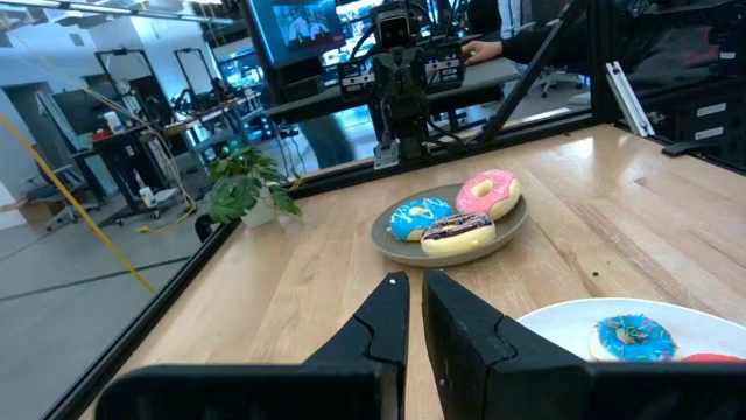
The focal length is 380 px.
Prompt: to reach the white plate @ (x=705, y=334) the gripper should move how much each direction in its frame
a) right: 0.199 metres / down: 0.098 metres / forward: 0.101 metres b) left: 0.199 metres / down: 0.098 metres / forward: 0.101 metres c) left: 0.199 metres / up: 0.098 metres / forward: 0.101 metres d) right: 0.199 metres / up: 0.098 metres / forward: 0.101 metres
Response: a) right: 0.199 metres / down: 0.098 metres / forward: 0.101 metres

Prompt: Need the left-right offset of the blue donut @ (x=413, y=217) wrt the fingertips.
a) right: 0.034 metres b) left: 0.034 metres
Response: a) right: 0.034 metres

Prompt: What's the camera's distance to the blue donut @ (x=413, y=217)?
a) 0.185 metres b) 0.116 metres c) 0.469 metres d) 0.295 metres
Response: c) 0.469 metres

